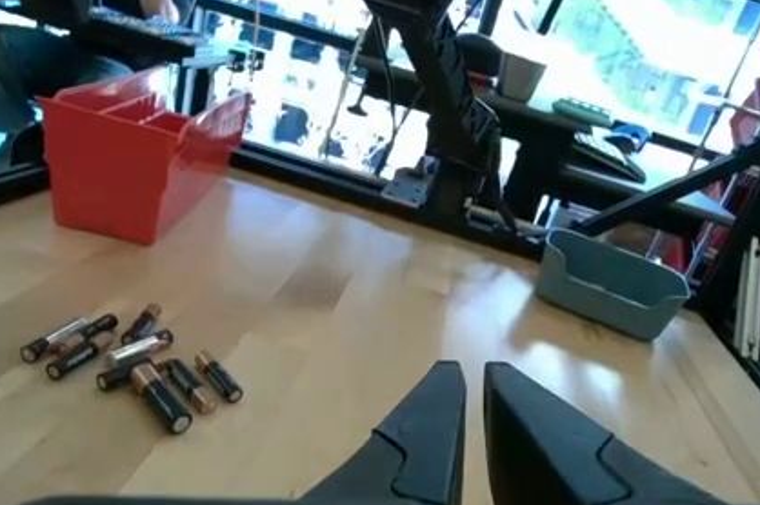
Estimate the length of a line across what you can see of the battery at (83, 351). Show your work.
True size ≈ 4.6 cm
Opposite edges: (47, 374), (111, 335)
Size in the image = sqrt((111 - 47)^2 + (374 - 335)^2) = 75 px
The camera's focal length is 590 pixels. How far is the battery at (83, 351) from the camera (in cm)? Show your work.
Distance = focal length * true size / size in the image = 590 * 4.6 / 75 = 36.2 cm
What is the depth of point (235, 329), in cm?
42.3
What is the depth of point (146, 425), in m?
0.315
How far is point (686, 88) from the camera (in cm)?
312.4
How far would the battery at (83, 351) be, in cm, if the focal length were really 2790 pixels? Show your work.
Distance = focal length * true size / size in the image = 2790 * 4.6 / 75 = 171.1 cm
